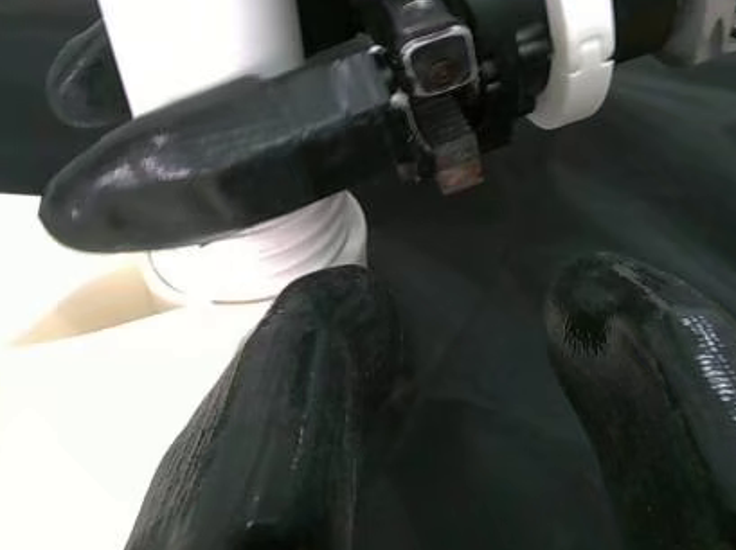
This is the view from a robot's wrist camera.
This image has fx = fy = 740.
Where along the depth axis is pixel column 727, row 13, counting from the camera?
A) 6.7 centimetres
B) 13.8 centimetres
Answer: B)
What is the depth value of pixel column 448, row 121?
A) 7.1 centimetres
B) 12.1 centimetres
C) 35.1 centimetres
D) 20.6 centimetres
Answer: B)
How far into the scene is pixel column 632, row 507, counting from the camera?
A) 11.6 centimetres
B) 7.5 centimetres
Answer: B)
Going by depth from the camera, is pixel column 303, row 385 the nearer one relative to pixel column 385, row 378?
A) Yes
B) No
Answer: A)
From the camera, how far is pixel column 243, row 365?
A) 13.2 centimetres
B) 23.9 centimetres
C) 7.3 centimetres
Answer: C)
